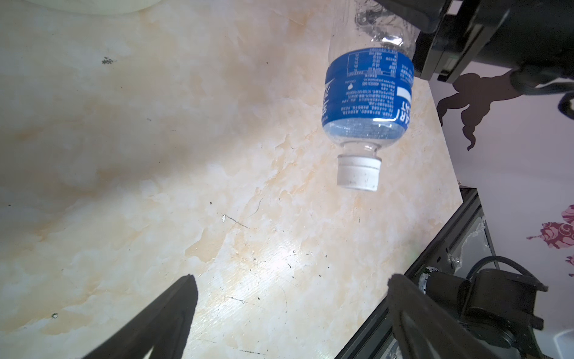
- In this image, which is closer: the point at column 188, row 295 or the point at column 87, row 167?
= point at column 188, row 295
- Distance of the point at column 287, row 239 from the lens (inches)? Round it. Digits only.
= 11
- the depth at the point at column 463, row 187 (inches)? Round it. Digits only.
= 22
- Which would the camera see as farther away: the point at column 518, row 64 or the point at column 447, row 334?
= point at column 518, row 64
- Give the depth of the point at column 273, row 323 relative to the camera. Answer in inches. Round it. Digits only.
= 10
